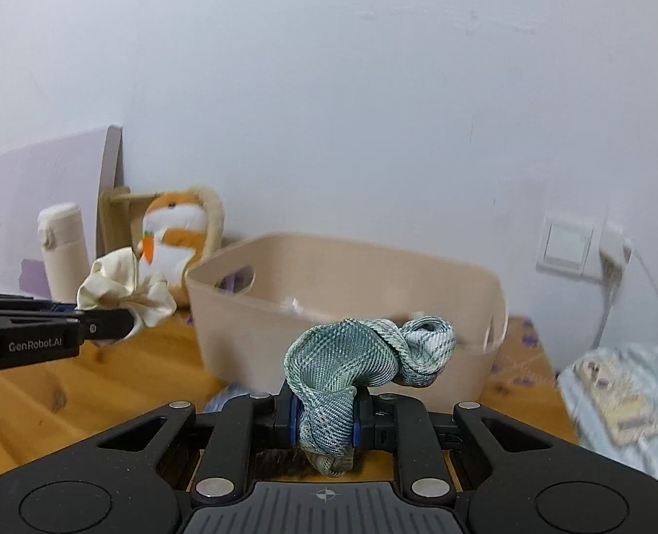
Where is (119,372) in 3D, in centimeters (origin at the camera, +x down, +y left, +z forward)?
(11.6, 24.0, 35.3)

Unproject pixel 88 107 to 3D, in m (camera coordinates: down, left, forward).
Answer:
(-0.365, 0.525, 0.620)

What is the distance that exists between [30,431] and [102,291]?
0.204 metres

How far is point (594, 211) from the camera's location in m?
0.451

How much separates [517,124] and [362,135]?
233mm

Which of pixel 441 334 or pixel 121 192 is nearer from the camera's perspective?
pixel 441 334

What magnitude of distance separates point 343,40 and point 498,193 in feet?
1.067

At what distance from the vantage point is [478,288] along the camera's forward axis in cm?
38.5

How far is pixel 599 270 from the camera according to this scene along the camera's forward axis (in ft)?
1.544

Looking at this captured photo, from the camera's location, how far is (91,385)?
0.324m

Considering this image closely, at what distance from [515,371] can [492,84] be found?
1.299 ft

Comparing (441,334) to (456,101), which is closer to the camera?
(441,334)

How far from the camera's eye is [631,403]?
0.308 meters

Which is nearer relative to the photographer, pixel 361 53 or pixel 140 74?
pixel 361 53

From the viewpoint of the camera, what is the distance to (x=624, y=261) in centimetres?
40.1

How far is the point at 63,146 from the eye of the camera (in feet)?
2.004

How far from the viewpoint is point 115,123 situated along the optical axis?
616 mm

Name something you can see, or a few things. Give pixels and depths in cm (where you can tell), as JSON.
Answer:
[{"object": "cream scrunchie", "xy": [124, 291], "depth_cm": 22.4}, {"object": "plugged cable", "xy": [611, 247]}, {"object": "green checked scrunchie", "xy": [356, 359], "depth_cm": 10.6}, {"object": "bin", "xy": [249, 344], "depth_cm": 29.8}, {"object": "remote", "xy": [621, 403], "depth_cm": 31.6}]
